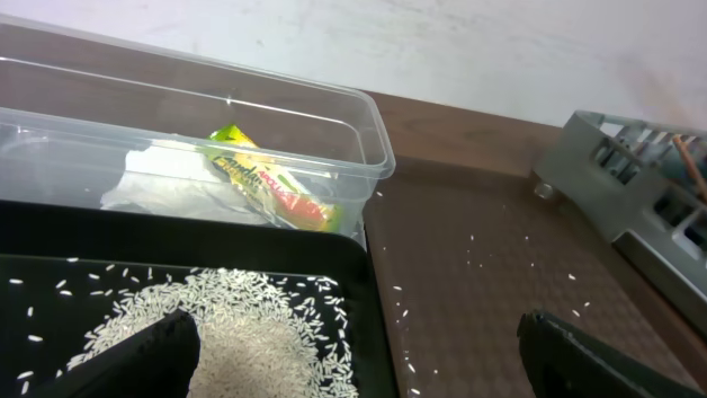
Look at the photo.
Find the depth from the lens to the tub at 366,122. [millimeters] 325
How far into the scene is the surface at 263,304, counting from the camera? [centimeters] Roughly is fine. 26
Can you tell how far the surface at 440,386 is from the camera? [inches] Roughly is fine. 10
